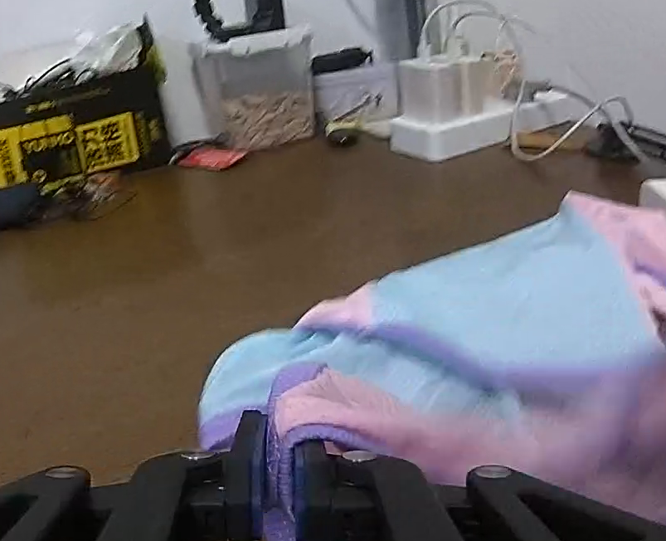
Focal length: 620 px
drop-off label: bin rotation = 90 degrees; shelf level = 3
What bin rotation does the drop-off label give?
The label gives a bin rotation of 90 degrees.
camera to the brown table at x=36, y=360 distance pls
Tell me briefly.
It's roughly 11.3 inches from the lens.
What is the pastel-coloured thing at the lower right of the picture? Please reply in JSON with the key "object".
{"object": "a piece of fabric"}
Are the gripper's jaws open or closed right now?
Closed, pinching something
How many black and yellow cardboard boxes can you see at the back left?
Just one
